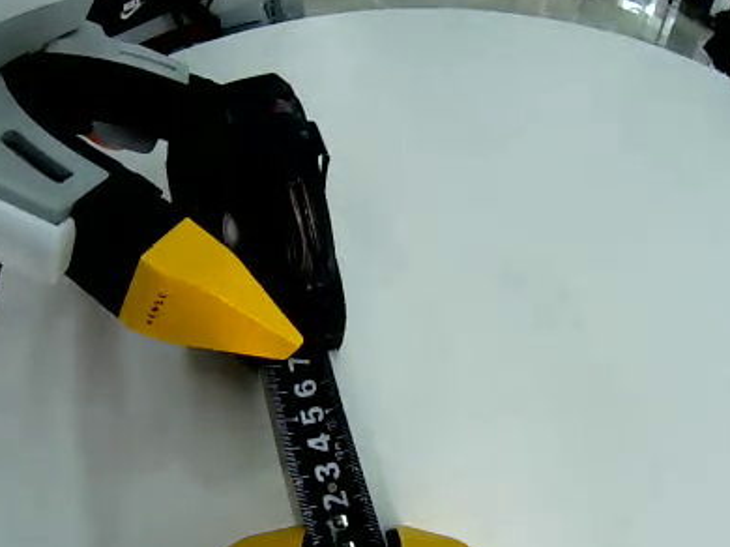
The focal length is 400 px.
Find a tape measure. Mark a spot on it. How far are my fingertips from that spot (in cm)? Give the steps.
Where the fingertips would meet: at (362, 513), depth ≈ 12.5 cm
Tape measure: at (317, 448), depth ≈ 11.2 cm
Ahead = object depth - fingertip depth = 11.2 - 12.5 = -1.3 cm
Right of the fingertips ≈ -1.4 cm
Down from the fingertips ≈ -2.8 cm
Straight-line distance = √(ahead² + right² + down²) = √((-1.3)² + (-1.4)² + (-2.8)²) = 3.4 cm
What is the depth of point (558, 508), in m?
0.125
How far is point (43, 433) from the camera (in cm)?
14.8
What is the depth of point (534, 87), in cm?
24.2
